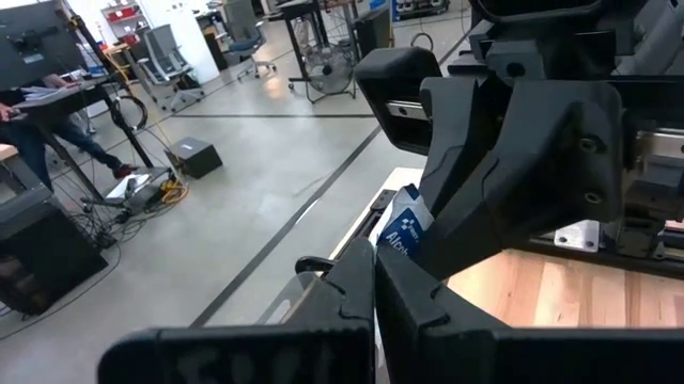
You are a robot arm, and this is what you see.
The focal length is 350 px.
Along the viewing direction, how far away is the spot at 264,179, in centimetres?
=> Approx. 276 centimeters
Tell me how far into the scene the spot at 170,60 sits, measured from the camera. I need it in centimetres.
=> Approx. 487 centimeters
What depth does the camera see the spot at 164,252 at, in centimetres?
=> Approx. 229 centimeters
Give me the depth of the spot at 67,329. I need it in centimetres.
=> Approx. 191 centimeters
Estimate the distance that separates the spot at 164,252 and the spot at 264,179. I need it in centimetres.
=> Approx. 89 centimeters
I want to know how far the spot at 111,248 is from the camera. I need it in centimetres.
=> Approx. 249 centimeters
